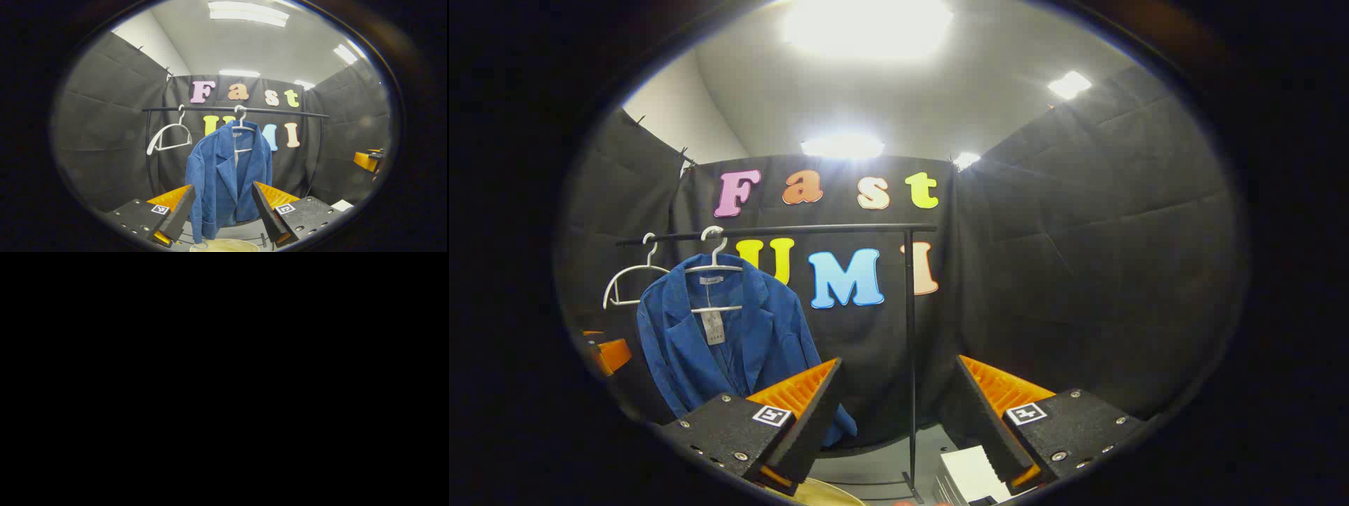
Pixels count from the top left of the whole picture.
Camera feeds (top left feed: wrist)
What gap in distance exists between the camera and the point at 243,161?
440 millimetres

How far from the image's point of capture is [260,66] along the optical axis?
238.5 cm

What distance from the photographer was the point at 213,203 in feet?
0.946

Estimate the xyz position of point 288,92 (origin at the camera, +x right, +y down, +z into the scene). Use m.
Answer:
(0.859, -0.530, 1.227)

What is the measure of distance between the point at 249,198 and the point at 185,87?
4.556 ft

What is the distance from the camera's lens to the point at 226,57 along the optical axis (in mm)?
2146

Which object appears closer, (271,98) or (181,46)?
(271,98)

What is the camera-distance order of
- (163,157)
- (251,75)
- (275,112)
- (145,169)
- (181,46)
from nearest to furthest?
1. (275,112)
2. (145,169)
3. (163,157)
4. (181,46)
5. (251,75)

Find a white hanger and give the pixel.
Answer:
(241,127)

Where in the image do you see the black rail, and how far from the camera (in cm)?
(279,112), 43.0 cm

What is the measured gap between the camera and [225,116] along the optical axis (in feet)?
3.986

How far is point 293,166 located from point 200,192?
47.30 inches

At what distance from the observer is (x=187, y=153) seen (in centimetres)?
104.4

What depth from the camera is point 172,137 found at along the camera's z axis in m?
1.071

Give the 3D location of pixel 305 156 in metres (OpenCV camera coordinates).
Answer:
(0.984, 0.389, 1.022)

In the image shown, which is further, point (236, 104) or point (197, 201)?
point (236, 104)

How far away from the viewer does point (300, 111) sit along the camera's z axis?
115.8 cm

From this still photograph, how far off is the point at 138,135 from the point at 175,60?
2007 millimetres

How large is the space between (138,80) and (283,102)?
65.08 inches
